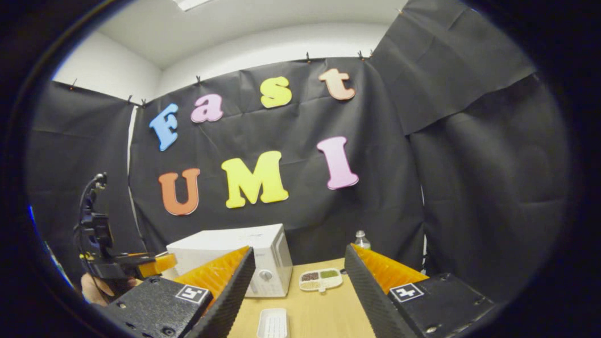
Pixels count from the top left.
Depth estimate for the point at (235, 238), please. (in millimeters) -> Somewhere near 600 mm.
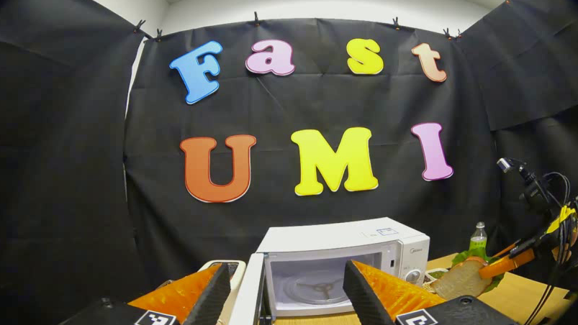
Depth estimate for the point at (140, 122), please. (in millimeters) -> Somewhere near 850 mm.
